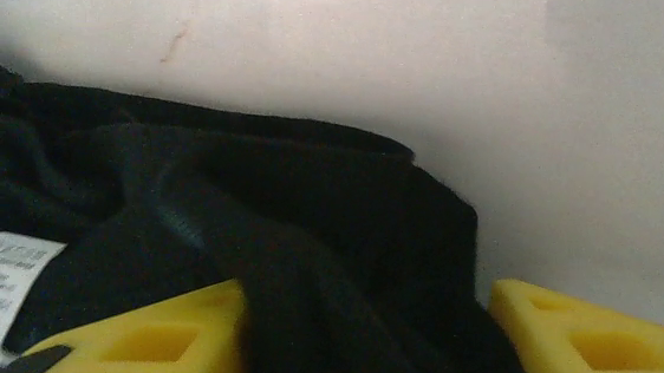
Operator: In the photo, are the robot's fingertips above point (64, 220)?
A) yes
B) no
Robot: B
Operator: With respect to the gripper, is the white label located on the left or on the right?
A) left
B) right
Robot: A
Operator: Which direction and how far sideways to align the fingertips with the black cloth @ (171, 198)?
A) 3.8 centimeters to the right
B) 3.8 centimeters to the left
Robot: B
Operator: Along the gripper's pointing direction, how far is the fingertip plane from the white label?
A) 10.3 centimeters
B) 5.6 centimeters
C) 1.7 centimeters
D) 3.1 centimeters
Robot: C
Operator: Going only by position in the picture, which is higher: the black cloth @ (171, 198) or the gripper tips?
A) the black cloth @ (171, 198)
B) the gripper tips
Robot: A
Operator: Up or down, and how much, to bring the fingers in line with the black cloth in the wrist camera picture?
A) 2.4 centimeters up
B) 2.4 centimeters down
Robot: A
